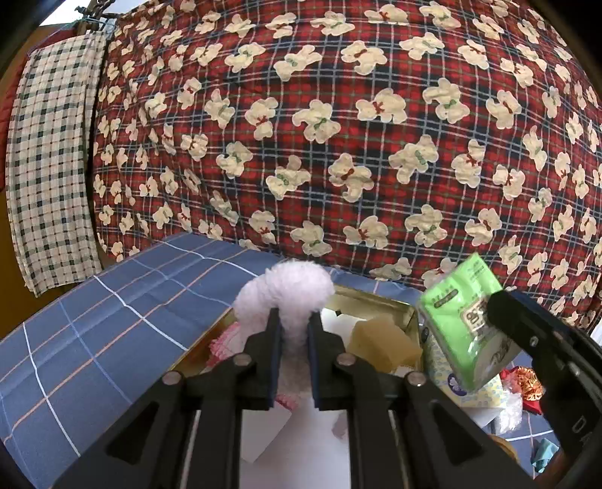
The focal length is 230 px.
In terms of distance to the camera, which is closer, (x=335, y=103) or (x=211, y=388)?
(x=211, y=388)

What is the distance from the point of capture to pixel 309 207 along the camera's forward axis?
0.377 metres

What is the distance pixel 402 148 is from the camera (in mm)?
283

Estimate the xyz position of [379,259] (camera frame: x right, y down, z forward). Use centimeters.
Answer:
(14.8, 0.4, 38.2)

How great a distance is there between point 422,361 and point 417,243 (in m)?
0.220

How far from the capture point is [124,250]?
637 millimetres

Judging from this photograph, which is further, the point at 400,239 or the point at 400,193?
the point at 400,239

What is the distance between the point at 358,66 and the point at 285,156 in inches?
7.62

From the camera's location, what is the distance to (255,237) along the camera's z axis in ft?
1.527

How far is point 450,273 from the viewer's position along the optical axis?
11.0cm

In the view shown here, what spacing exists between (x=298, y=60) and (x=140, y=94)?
0.421m

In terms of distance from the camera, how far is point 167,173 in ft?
1.617

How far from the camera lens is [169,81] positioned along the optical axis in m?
0.350

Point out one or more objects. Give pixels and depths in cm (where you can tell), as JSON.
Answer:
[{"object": "blue sheet", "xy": [94, 320]}, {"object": "gold tin", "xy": [391, 305], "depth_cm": 27.2}, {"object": "yellow sponge", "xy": [380, 334], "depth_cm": 19.5}, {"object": "fluffy pink cloth", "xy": [287, 289], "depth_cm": 11.2}]

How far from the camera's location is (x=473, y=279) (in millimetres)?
101

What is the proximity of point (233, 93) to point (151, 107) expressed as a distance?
9.41 inches

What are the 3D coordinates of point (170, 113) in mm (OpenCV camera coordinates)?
(-273, -317, 378)

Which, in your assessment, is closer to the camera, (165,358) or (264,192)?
(165,358)
